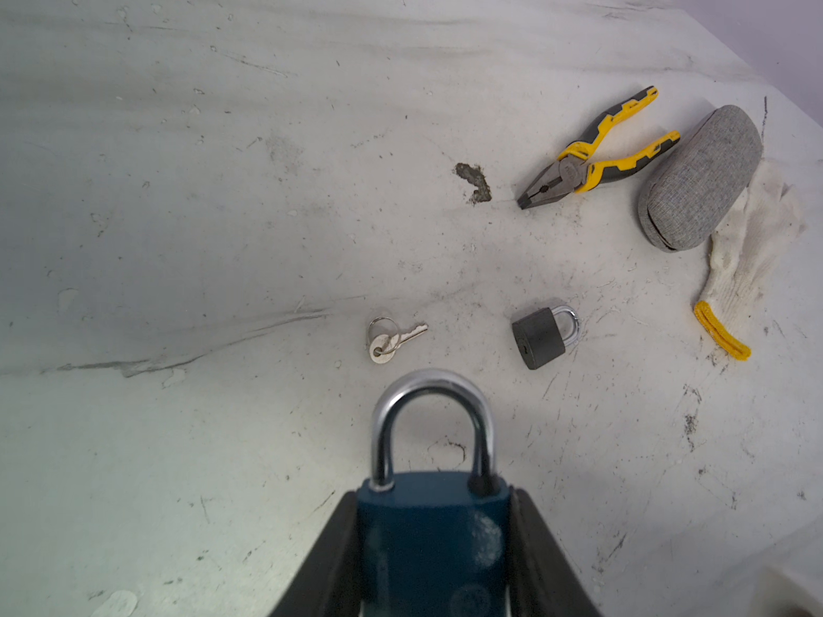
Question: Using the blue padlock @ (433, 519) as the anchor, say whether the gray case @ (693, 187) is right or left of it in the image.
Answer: Right.

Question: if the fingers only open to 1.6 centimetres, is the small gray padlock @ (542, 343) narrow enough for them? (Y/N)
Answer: N.

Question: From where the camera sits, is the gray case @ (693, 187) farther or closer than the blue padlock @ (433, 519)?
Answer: Farther.

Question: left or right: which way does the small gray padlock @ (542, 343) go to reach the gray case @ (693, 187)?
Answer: Right.

